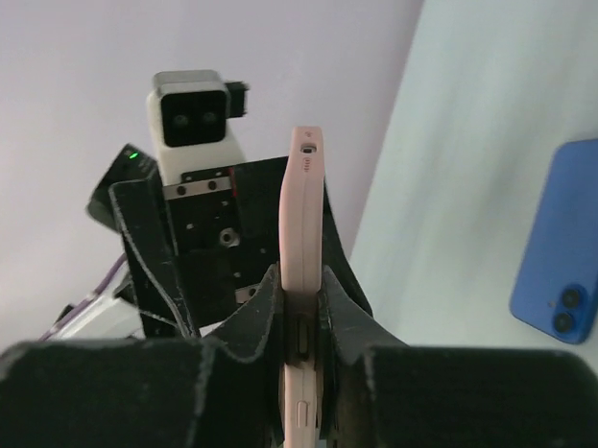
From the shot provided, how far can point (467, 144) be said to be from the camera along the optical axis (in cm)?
44.5

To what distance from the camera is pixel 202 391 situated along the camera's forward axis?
3.9cm

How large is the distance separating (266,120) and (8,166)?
0.51 m

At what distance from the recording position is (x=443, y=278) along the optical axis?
0.43 meters

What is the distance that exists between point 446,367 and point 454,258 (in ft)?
1.38

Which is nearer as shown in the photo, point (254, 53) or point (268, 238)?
point (268, 238)

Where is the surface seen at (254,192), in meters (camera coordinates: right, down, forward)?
(-0.028, -0.020, 0.243)

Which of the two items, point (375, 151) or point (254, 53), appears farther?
point (375, 151)

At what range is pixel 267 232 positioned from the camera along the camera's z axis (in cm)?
23.9

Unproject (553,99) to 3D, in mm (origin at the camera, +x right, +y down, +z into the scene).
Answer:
(224, -110, 324)

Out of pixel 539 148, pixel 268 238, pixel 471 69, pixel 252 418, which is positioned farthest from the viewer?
pixel 471 69

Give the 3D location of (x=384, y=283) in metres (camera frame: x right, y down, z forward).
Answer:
(0.137, 0.095, 0.596)

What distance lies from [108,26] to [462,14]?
0.61 meters

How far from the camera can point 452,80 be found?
0.52 meters

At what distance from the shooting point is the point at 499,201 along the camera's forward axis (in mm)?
364

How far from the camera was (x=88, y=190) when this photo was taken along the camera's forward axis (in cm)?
75.7

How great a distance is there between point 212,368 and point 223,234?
195mm

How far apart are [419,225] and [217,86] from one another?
0.37 meters

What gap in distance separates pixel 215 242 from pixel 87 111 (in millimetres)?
653

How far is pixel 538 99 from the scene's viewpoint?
344 mm

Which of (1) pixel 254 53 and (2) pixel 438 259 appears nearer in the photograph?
(2) pixel 438 259

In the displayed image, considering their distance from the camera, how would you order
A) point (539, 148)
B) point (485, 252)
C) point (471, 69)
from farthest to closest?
point (471, 69), point (485, 252), point (539, 148)

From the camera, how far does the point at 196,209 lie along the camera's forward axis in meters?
0.23
